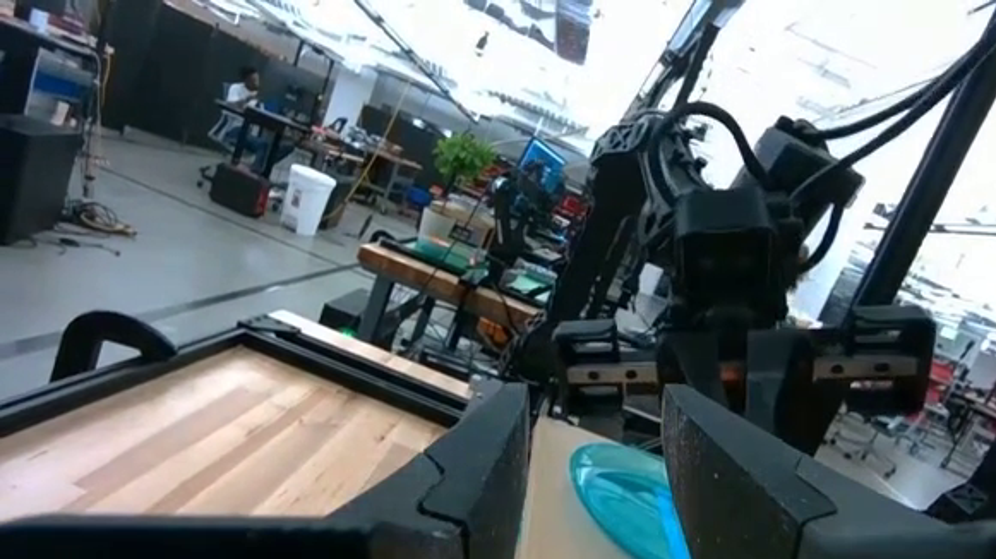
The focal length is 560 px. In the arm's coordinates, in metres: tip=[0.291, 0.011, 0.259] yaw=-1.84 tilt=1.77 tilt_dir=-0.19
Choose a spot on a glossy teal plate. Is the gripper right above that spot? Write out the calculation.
Glossy teal plate: pixel (619, 477)
Spot straight below the gripper: below the picture
Offset right in the picture ≈ 0.081 m
Offset up in the picture ≈ 0.265 m
Picture right, in the arm's axes = (cos(yaw), sin(yaw)) = (cos(-1.84), sin(-1.84)) = (-0.266, -0.964)
Picture up, in the arm's axes = (-sin(yaw), cos(yaw)) = (0.964, -0.266)
Move = offset right · picture right + offset up · picture up = 0.081 · (-0.266, -0.964) + 0.265 · (0.964, -0.266) = (0.234, -0.149) m
Target = tip + move = (0.291, 0.011) + (0.234, -0.149) = (0.525, -0.138) m
Length of the move = √(0.234² + (-0.149)²) = 0.277 m
Lined up (within 0.02 m)? 0.277 ≥ 0.02, so no
